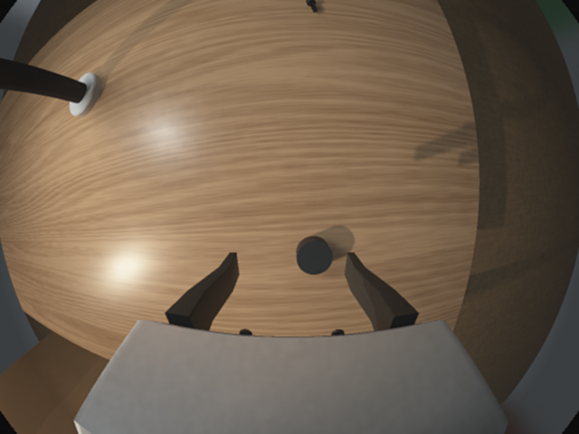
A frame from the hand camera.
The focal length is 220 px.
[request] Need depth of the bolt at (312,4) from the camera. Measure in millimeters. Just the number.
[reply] 216
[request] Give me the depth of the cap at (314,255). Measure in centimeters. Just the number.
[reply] 26.7
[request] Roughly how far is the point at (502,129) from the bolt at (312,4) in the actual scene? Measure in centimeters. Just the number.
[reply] 160.6
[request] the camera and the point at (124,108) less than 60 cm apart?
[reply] Yes.
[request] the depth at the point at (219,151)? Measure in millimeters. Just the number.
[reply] 269
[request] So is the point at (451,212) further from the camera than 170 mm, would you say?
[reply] Yes.
